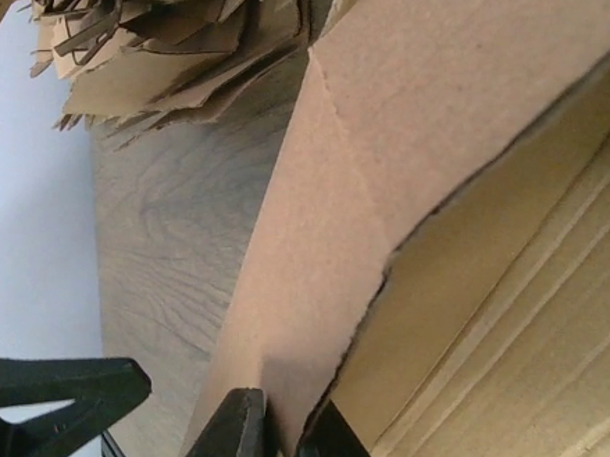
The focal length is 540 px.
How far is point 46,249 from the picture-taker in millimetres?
694

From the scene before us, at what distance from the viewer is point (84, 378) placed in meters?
0.150

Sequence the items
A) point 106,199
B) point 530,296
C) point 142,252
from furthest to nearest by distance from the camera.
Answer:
1. point 106,199
2. point 142,252
3. point 530,296

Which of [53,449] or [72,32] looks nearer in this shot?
[53,449]

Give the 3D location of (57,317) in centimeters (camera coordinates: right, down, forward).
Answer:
(-33.1, 11.9, 70.4)

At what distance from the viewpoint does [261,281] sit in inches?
3.90

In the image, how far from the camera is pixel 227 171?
13.22 inches

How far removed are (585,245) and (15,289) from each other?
695 millimetres

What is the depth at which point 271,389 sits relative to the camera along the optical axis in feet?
0.284

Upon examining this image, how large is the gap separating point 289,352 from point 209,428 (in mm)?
16

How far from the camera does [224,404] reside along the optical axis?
0.277 feet

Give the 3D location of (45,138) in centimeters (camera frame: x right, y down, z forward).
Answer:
(-34.3, -11.9, 69.0)

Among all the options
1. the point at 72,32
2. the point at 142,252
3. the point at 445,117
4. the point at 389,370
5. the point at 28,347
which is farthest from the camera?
the point at 28,347

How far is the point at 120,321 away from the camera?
59.2 centimetres

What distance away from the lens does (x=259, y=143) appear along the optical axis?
299mm

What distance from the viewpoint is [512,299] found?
0.550 feet

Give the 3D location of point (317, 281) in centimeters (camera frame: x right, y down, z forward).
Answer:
(0.2, 0.7, 7.8)

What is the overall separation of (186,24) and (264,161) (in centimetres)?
9.7

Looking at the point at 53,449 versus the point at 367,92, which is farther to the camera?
the point at 53,449

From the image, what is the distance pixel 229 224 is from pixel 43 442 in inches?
7.37

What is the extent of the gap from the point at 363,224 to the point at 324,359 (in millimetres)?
19

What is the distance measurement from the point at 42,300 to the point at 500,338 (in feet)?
2.180

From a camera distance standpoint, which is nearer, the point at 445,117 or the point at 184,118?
the point at 445,117
